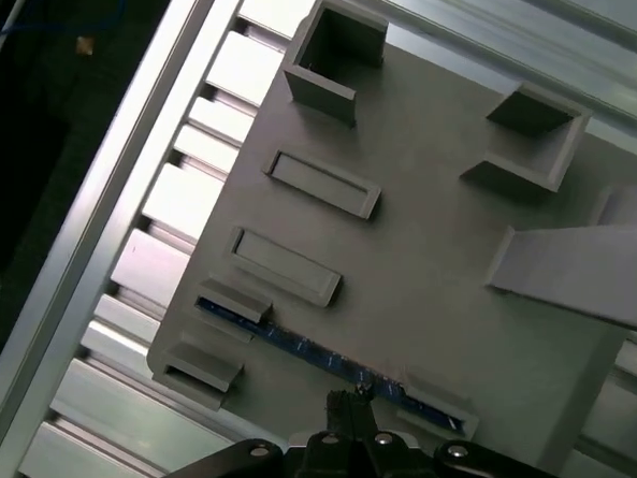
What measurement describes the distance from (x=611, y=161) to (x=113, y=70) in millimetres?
1105

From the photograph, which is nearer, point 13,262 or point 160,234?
point 160,234

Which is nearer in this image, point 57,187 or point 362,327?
point 362,327

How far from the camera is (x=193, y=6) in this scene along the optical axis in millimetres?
230

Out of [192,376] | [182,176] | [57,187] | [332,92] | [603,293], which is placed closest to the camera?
[603,293]

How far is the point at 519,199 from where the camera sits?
20.6cm

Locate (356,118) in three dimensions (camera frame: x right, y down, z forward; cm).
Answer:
(1.9, -6.2, 21.8)

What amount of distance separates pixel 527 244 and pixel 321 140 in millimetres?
110

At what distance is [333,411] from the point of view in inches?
5.77

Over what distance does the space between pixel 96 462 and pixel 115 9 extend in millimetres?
1120

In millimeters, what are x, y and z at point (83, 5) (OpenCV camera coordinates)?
(-576, -571, 1037)

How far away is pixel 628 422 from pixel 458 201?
14.6cm

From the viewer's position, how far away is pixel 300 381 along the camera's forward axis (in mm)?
219

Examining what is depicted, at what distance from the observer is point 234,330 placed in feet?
0.646

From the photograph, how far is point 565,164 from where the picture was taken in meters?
0.174

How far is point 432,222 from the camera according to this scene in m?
0.215

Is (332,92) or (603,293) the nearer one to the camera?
(603,293)

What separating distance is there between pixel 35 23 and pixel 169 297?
1152mm

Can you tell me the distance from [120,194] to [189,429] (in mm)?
132

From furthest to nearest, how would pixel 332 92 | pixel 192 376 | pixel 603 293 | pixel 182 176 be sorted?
pixel 182 176 → pixel 192 376 → pixel 332 92 → pixel 603 293

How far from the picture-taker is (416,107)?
0.216 metres

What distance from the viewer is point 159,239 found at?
23.3 centimetres

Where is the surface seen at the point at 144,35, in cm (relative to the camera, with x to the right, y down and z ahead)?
(-42.1, -49.1, 102.6)
